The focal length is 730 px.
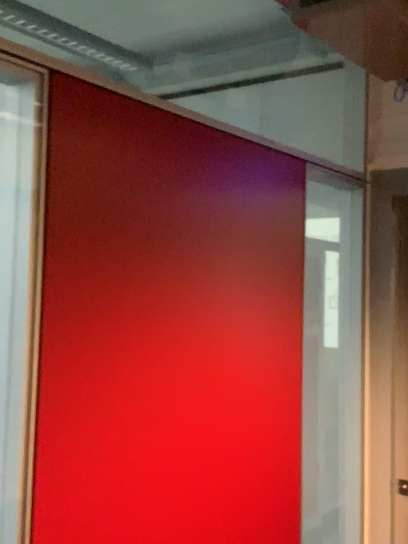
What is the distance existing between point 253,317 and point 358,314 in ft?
2.62

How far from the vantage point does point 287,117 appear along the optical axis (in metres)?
2.70

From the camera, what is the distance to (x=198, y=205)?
1781mm

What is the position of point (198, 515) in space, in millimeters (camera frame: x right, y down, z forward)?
(-13, 585, 1784)

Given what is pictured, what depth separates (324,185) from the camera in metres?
2.56

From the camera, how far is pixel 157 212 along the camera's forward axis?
1.65 metres

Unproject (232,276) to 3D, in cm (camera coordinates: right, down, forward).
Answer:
(7, 1, 190)

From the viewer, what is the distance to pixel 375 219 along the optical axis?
266 centimetres

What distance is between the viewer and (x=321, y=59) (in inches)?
112

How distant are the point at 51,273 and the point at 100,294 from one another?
14 cm

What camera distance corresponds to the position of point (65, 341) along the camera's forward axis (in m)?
1.42

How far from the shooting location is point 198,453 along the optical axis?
5.86ft

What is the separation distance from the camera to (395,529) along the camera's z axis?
2.61 m

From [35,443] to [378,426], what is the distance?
1.58 meters

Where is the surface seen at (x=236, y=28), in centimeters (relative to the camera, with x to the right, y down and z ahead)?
(15, -116, 345)

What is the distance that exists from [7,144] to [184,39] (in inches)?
91.8
